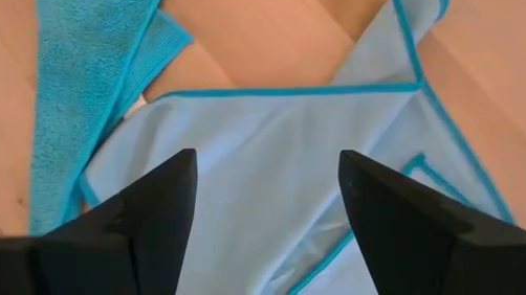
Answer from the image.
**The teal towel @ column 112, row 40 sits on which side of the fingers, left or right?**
left

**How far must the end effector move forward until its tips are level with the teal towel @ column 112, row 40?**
roughly 19.1 cm

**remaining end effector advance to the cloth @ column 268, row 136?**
roughly 14.3 cm

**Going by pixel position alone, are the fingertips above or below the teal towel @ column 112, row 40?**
below

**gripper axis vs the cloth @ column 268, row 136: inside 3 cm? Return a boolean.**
false

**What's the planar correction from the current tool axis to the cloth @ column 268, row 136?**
right by 1.0 cm, then down by 5.8 cm

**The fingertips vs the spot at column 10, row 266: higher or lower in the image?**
higher

